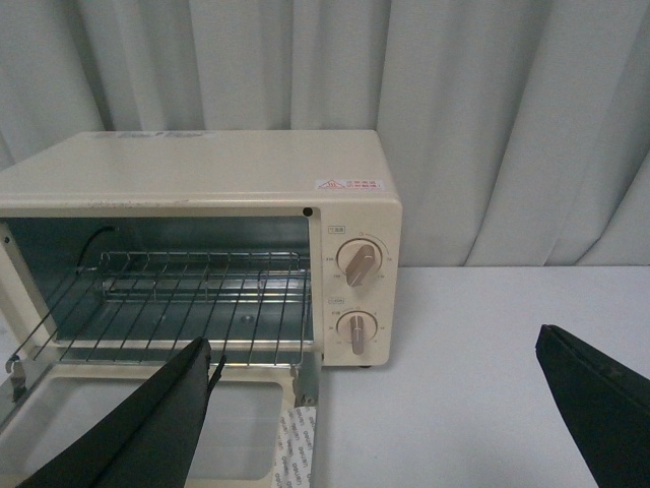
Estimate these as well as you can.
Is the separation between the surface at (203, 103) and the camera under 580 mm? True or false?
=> true
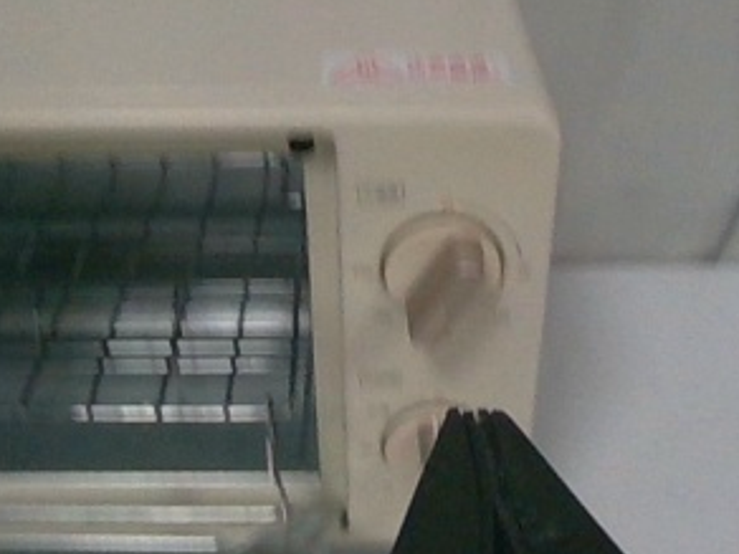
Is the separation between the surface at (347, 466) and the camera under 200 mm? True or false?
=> false
